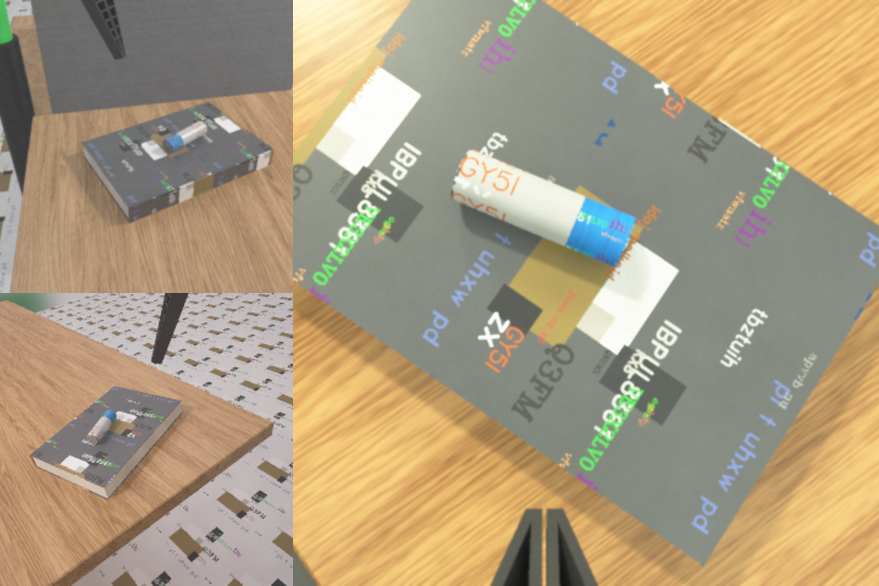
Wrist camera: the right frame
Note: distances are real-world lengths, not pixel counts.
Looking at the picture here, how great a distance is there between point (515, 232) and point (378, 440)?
0.107 meters

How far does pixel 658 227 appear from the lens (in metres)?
0.278

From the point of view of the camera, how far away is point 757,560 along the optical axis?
293 mm

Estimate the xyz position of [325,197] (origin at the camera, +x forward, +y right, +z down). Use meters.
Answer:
(0.266, -0.106, -0.039)

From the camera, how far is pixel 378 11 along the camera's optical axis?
30.6 centimetres

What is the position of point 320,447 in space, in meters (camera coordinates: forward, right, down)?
(0.280, -0.114, 0.066)

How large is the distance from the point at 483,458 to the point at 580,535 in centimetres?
5.3

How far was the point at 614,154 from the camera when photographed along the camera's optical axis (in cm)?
28.0

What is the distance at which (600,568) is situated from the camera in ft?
0.938

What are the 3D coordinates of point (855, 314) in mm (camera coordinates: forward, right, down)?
(282, 110, 9)

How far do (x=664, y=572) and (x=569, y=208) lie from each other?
0.527 ft

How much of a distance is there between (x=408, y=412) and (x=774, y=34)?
0.244 meters

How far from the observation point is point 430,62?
10.91 inches

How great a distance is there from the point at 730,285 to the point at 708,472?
7.5 cm

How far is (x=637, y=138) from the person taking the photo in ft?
0.925

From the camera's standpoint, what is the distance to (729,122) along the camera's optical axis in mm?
316

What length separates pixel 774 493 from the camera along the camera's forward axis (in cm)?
29.7

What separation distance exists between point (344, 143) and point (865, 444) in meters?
0.259

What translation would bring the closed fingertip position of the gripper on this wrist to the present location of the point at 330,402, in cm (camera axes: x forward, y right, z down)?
(13.2, -10.1, -0.8)
